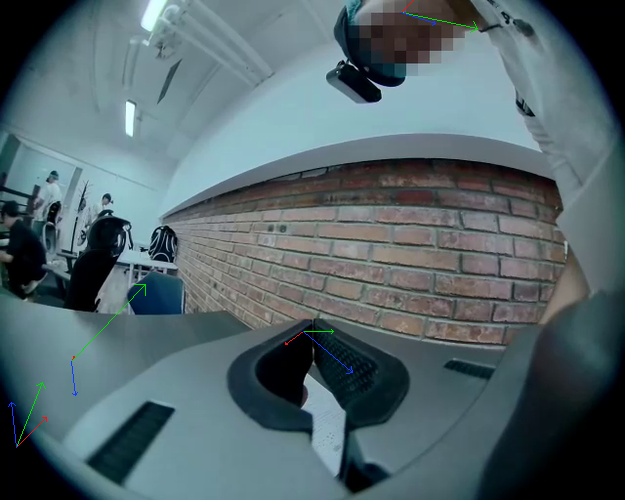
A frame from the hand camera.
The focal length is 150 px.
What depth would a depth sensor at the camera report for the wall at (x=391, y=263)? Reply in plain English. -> The range from the camera to the wall at (x=391, y=263) is 37.6 cm.
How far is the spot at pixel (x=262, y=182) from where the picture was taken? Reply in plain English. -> The z-distance from the camera to the spot at pixel (x=262, y=182) is 74.6 cm.
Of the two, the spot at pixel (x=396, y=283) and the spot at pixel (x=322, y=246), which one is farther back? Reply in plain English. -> Measured from the camera, the farther of the spot at pixel (x=396, y=283) and the spot at pixel (x=322, y=246) is the spot at pixel (x=322, y=246).
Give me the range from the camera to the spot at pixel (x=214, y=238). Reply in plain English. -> The depth of the spot at pixel (x=214, y=238) is 90.0 cm.
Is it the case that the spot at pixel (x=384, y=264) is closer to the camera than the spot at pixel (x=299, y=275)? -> yep
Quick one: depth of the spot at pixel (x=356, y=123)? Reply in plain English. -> The spot at pixel (x=356, y=123) has a depth from the camera of 36.2 cm.
